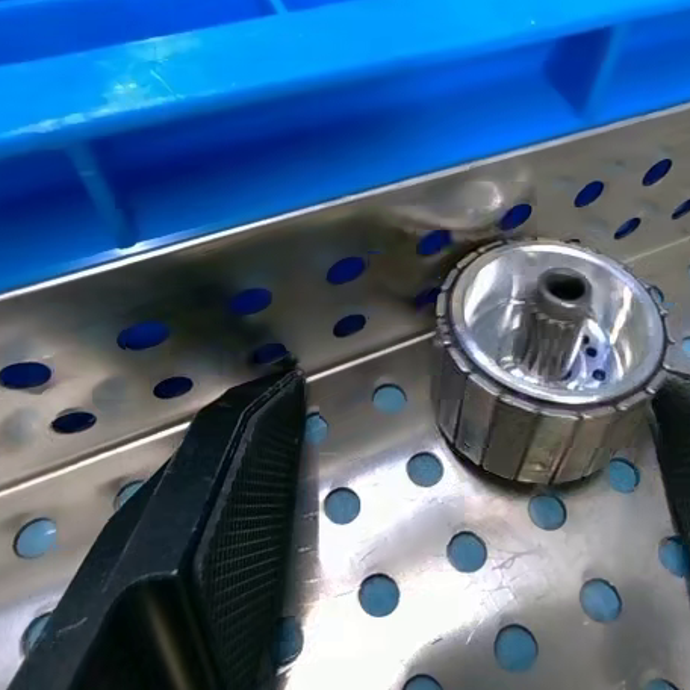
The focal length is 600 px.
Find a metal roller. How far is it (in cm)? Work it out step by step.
Position in the image: (553, 338)
Edge pixels: (548, 483), (553, 241)
Size in pixels = √((553 − 548)² + (483 − 241)²) = 242 px
Physical size ≈ 3.9 cm
Distance = focal length × physical size ÷ size in pixels = 600 × 3.9 ÷ 242 = 9.7 cm
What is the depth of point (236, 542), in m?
0.07
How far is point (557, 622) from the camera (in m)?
0.09
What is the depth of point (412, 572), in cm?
9.4
